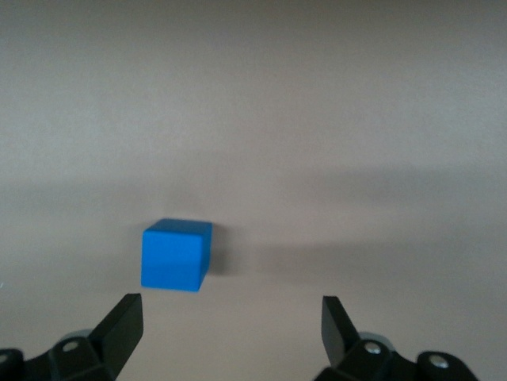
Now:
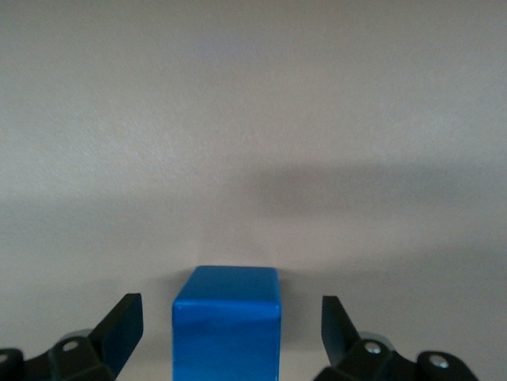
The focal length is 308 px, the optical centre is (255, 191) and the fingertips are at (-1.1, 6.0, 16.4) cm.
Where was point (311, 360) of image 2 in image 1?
[231, 284]
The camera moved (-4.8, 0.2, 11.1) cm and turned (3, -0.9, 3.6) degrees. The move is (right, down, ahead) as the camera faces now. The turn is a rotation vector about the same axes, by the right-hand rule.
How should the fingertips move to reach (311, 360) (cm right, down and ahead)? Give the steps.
Match in image 1: (231, 284)
Lens distortion: small
Corrected for the turn = (231, 284) rotated by (-3, 0.9, -3.6) degrees = (242, 303)
Disparity in x = 242 − 311 = -69 px
Pixels from centre = 242 − 255 = -13 px
Depth = (focal length × move right − pixels from centre × move ahead) / disparity = (308 × (-4.8) − (-13) × 11.1) / (-69) = (-1478.4 − (-144.3)) / (-69) = -1334.1 / (-69) = 19.3 cm
Right of the camera ≈ 3.6 cm
Down from the camera ≈ 10.7 cm
Offset = (right, down, depth) − fingertips = (3.6, 10.7, 19.3) − (-1.1, 6.0, 16.4) = (4.7, 4.7, 2.9) cm
Between the fingers? no
